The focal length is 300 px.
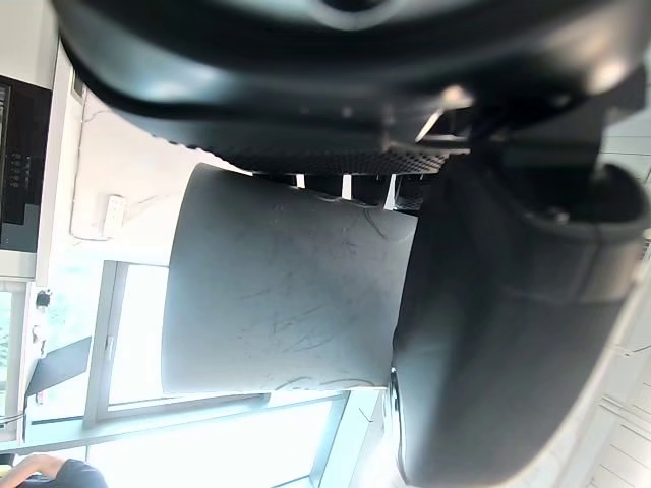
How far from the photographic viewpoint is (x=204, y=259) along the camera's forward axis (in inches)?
3.07

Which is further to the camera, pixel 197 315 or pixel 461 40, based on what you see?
pixel 197 315

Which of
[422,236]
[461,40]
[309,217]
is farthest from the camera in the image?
[309,217]

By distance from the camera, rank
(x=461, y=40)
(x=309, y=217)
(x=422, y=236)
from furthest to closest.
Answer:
1. (x=309, y=217)
2. (x=422, y=236)
3. (x=461, y=40)

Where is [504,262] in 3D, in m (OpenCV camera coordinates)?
(0.025, 0.001, 0.047)

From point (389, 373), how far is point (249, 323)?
0.04 meters

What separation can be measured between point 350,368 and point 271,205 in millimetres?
51

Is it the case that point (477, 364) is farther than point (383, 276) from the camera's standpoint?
No

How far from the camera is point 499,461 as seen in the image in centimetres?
6.2

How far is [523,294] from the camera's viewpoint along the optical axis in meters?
0.05

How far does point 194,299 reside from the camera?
0.08 m

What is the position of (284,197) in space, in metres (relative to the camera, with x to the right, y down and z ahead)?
(-0.016, -0.017, 0.086)

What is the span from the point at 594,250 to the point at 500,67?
0.03 meters

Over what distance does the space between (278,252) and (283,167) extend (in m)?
0.02

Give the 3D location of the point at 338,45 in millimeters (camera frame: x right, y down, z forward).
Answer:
(0, -30, 42)

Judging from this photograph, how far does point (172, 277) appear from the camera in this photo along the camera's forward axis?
0.08 meters

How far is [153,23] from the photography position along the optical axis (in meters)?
0.04

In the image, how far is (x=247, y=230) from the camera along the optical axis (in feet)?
0.27

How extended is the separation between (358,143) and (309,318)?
0.05m

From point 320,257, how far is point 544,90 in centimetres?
5.8

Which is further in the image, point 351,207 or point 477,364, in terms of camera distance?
point 351,207

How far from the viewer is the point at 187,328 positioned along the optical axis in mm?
79

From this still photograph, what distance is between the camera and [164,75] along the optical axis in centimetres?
4.6
